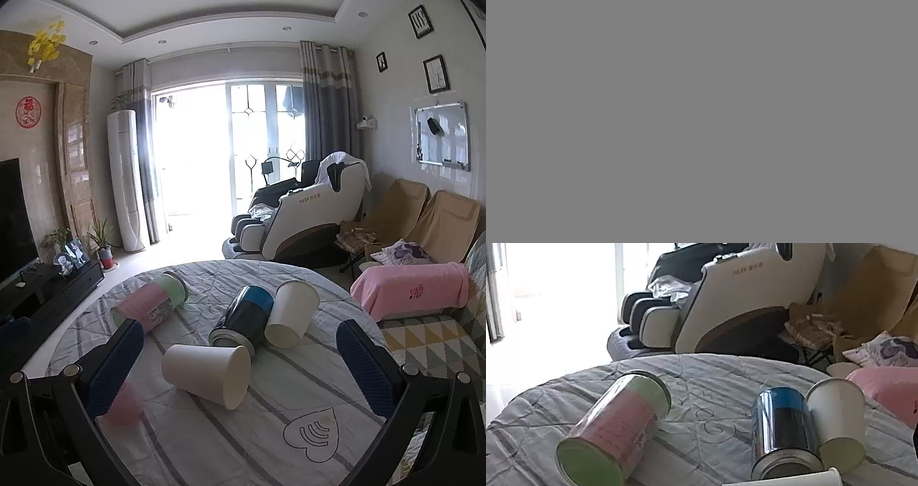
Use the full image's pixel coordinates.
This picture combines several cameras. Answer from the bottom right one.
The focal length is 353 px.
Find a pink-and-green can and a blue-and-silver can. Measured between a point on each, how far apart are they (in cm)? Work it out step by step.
Pink-and-green can: at (614, 442), depth ≈ 28.9 cm
Blue-and-silver can: at (783, 436), depth ≈ 29.3 cm
Difference in the image plane ≈ 14.4 cm
Depth difference = 29.3 - 28.9 = 0.4 cm
Total distance = √(difference in the image plane² + depth difference²) = √(14.4² + 0.4²) = 14.4 cm
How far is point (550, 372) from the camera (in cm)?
213.1
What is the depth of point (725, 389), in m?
0.47
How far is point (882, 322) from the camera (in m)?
1.60
